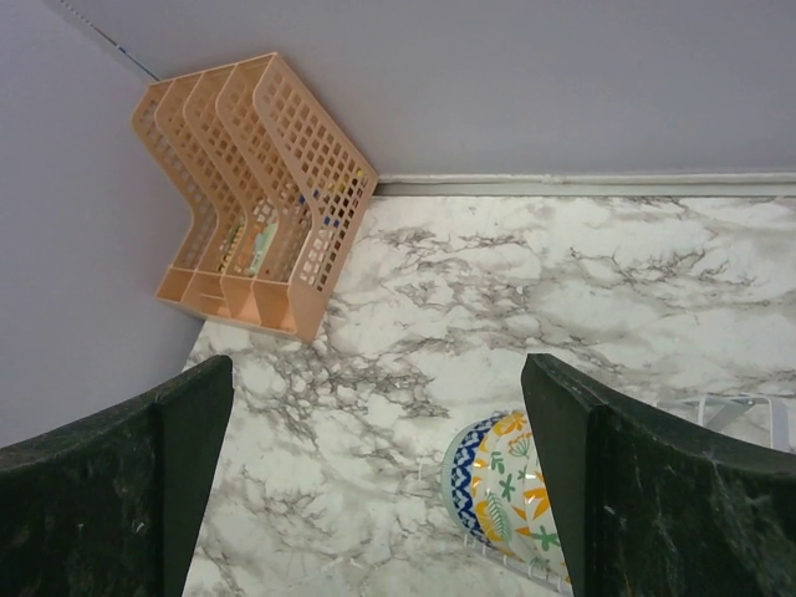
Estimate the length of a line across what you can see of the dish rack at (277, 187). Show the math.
Physical size ≈ 40.2 cm
Edges: (242, 63), (281, 333)
Size in the image = √((281 − 242)² + (333 − 63)²) = 273 px
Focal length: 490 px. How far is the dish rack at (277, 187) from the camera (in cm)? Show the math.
Depth = focal length × physical size ÷ size in the image = 490 × 40.2 ÷ 273 = 72.2 cm
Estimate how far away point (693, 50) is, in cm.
45.4
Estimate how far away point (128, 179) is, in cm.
82.7
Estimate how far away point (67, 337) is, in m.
0.780
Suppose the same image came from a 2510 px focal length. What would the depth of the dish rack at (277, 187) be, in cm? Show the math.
Depth = focal length × physical size ÷ size in the image = 2510 × 40.2 ÷ 273 = 369.6 cm
